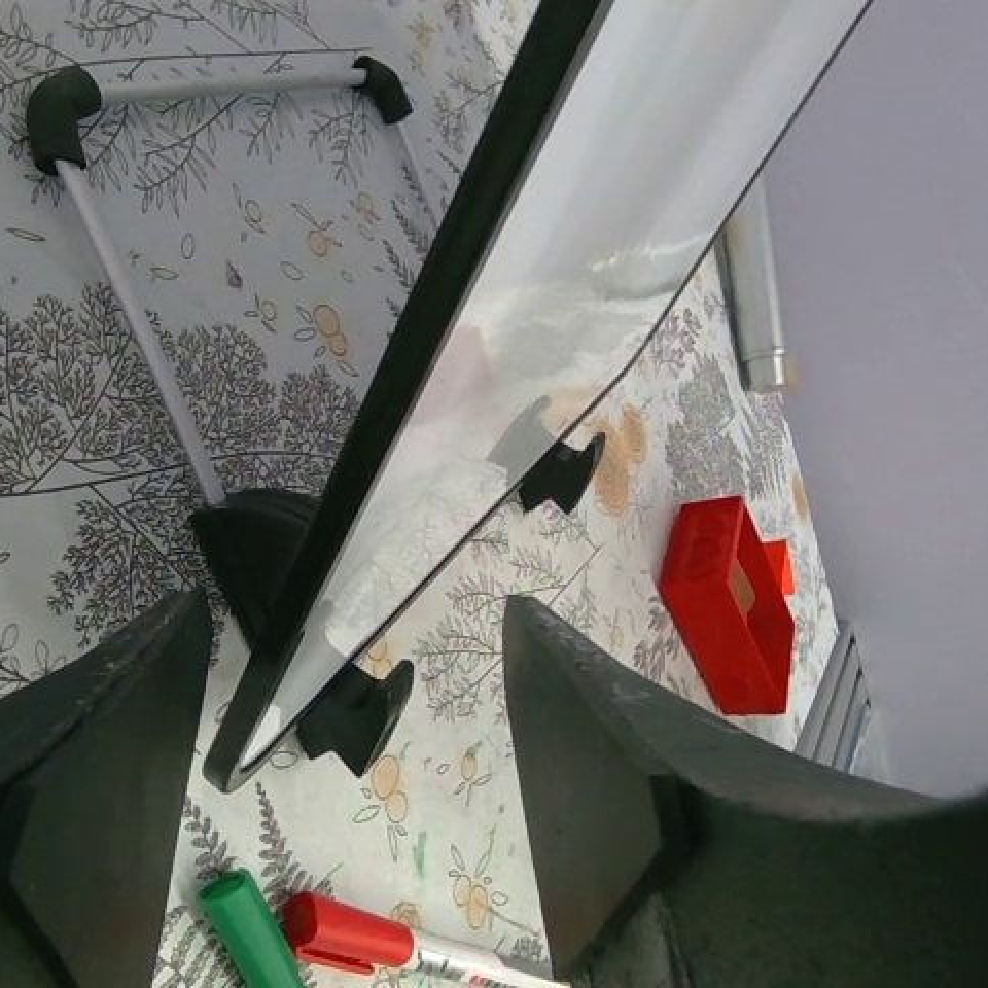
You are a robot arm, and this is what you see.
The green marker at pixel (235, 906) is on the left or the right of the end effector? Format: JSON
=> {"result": "left"}
